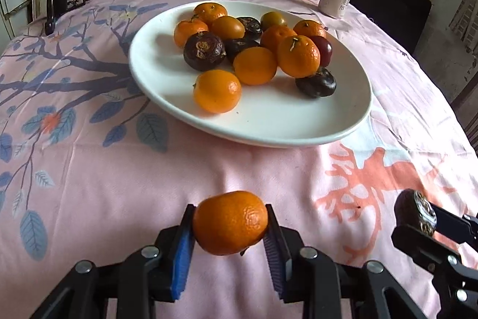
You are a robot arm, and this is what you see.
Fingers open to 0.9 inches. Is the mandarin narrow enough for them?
Nope
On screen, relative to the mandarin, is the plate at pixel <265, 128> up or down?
Up
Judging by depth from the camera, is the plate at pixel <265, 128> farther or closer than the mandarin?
Farther
